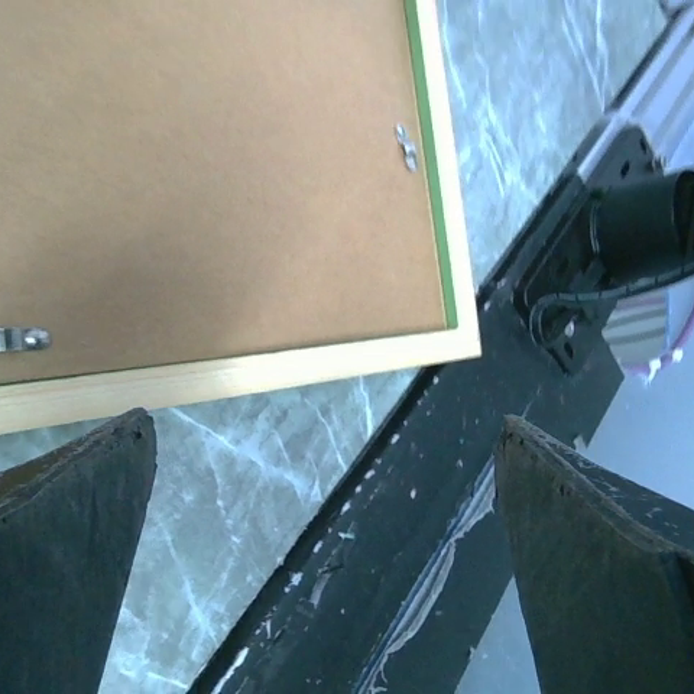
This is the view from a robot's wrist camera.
* **camera-to-brown backing board at (106, 169) distance:** 22.5 cm
* **the brown backing board at (106, 169) left-right relation to gripper:** left
